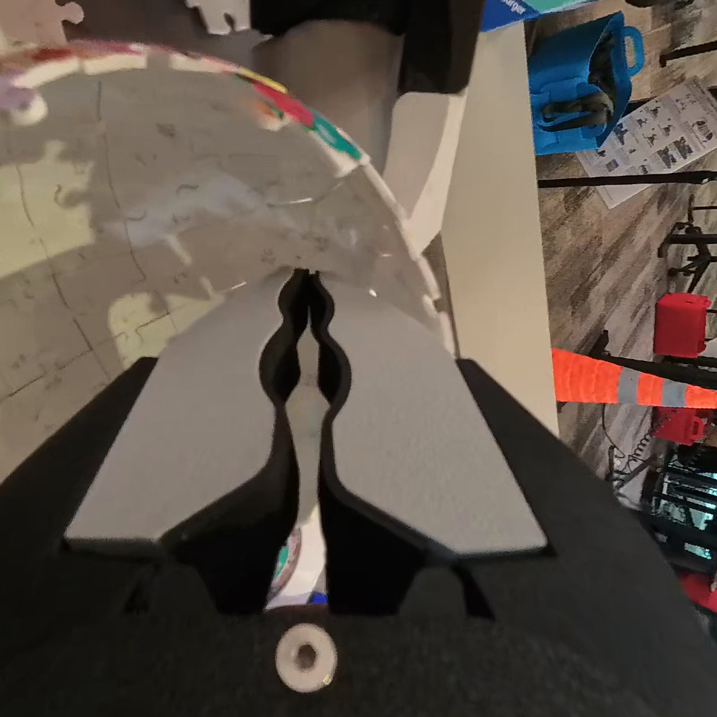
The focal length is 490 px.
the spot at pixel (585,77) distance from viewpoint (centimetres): 156.9
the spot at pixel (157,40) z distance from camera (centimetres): 16.1
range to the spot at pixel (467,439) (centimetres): 8.2
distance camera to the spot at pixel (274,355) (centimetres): 9.5
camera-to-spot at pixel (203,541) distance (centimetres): 6.5
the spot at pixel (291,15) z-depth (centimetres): 10.3
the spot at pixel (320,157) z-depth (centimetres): 8.9
